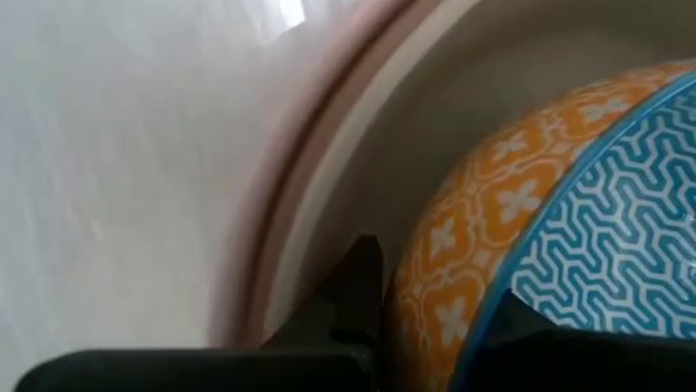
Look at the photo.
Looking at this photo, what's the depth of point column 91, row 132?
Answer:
About 14.9 cm
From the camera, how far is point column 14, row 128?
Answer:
About 14.2 cm
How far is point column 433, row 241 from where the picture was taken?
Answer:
About 7.9 cm
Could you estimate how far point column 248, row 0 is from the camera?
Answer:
About 15.3 cm
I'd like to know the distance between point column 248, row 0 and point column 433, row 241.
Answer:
About 11.7 cm
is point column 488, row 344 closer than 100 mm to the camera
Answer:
Yes
